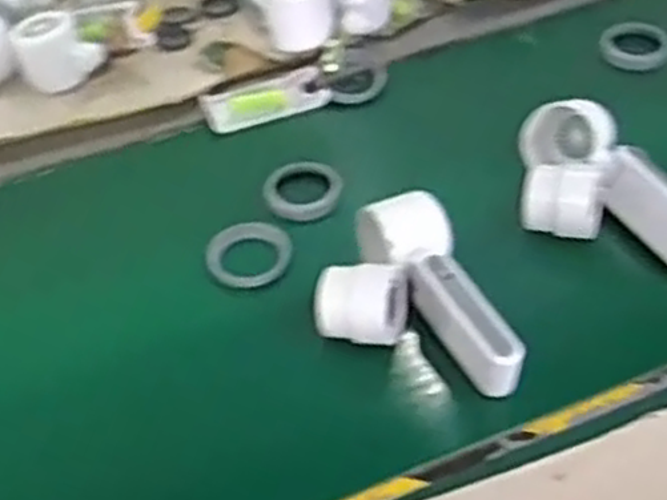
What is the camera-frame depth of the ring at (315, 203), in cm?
78.2
